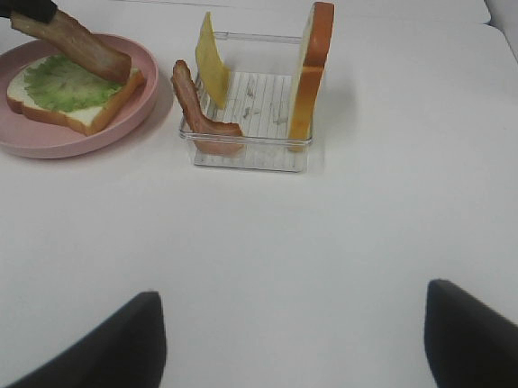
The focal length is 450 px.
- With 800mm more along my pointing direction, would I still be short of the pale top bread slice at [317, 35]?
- No.
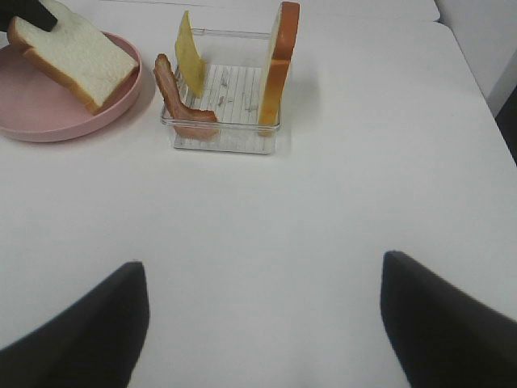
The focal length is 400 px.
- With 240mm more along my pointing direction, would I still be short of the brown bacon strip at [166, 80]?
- Yes.
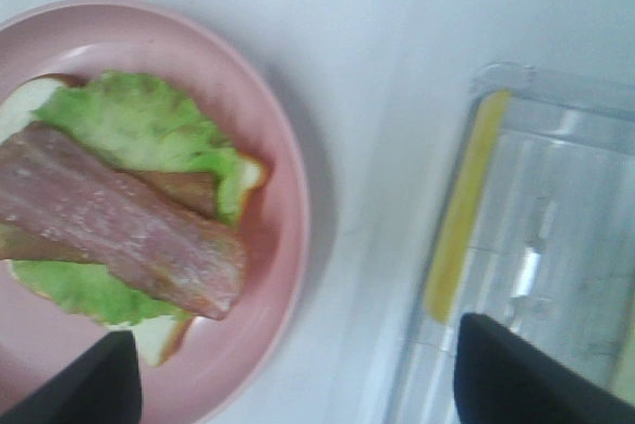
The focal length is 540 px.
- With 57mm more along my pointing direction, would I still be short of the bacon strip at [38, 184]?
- Yes.
